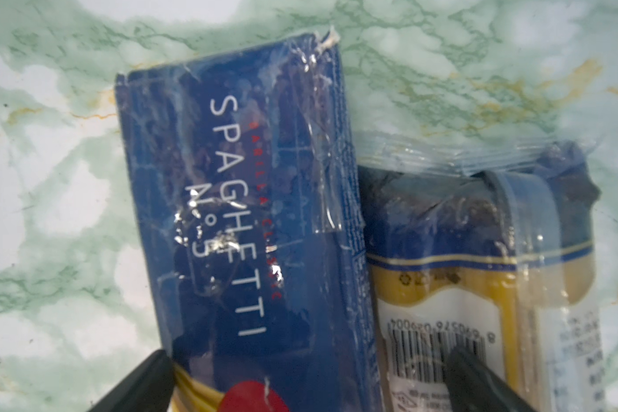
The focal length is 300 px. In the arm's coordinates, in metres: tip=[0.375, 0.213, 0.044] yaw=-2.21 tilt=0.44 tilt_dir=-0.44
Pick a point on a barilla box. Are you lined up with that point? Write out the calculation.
Barilla box: at (251, 213)
Going straight down, the gripper lands at: (303, 364)
Offset right in the image ≈ -0.015 m
Offset up in the image ≈ 0.046 m
Image right, in the arm's axes = (cos(yaw), sin(yaw)) = (cos(-2.21), sin(-2.21)) = (-0.597, -0.803)
Image up, in the arm's axes = (-sin(yaw), cos(yaw)) = (0.803, -0.597)
Move = offset right × image right + offset up × image up = -0.015 × (-0.597, -0.803) + 0.046 × (0.803, -0.597) = (0.046, -0.015) m
New position = tip + move = (0.375, 0.213) + (0.046, -0.015) = (0.421, 0.198) m
Distance to move = √(0.046² + (-0.015)²) = 0.048 m
Lined up (within 0.02 m)? 0.048 ≥ 0.02, so no
